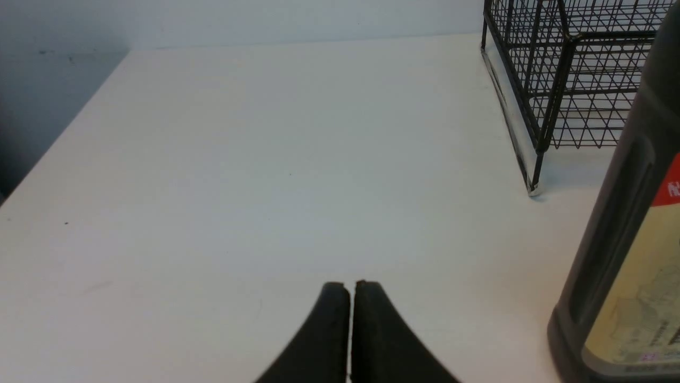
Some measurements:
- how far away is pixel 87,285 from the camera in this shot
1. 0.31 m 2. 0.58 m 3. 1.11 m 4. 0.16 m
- 1
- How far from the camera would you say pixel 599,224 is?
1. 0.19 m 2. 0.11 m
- 1
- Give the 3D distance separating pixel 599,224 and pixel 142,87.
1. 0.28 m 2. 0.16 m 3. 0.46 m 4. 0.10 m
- 3
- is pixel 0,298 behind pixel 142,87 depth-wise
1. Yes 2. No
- 2
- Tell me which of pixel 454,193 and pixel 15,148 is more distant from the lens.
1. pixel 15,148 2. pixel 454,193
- 1
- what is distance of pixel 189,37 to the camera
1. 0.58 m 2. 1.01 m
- 1
